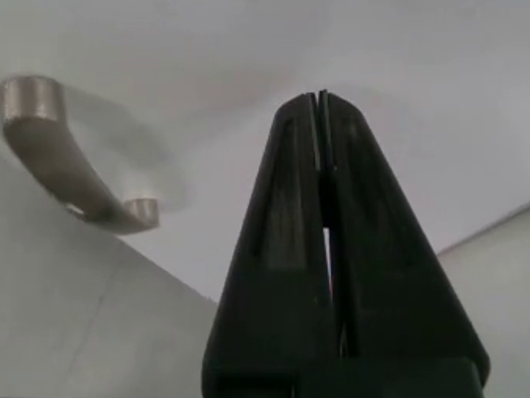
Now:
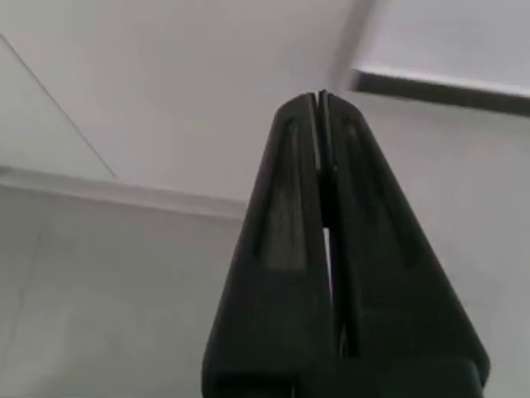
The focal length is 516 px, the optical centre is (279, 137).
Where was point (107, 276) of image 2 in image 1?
[193, 301]
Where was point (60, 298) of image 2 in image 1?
[141, 313]
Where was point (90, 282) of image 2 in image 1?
[174, 303]
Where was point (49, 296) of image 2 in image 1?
[130, 309]
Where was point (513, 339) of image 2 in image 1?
out of view
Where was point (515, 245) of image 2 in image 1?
out of view
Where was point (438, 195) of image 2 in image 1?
out of view
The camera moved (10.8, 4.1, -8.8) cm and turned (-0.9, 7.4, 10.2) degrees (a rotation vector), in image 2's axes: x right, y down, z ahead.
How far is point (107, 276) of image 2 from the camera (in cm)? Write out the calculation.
Match in image 1: (193, 301)
Lens distortion: small
With the camera's turn undone = (193, 301) rotated by (0.9, -7.4, -10.2) degrees = (154, 315)
Parallax in x = 154 - 107 = 47 px
Pixels from centre = 154 - 279 = -125 px
Depth = (focal length * move right - pixels from centre * move ahead) / parallax = (516 * 10.8 - (-125) * (-8.8)) / 47 = (5572.8 - 1100) / 47 = 4472.8 / 47 = 95.2 cm
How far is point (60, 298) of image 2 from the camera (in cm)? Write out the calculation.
Match in image 1: (141, 313)
Lens distortion: small
With the camera's turn undone = (141, 313) rotated by (0.9, -7.4, -10.2) degrees = (103, 339)
Parallax in x = 103 - 60 = 43 px
Pixels from centre = 103 - 279 = -176 px
Depth = (focal length * move right - pixels from centre * move ahead) / parallax = (516 * 10.8 - (-176) * (-8.8)) / 43 = (5572.8 - 1548.8) / 43 = 4024 / 43 = 93.6 cm
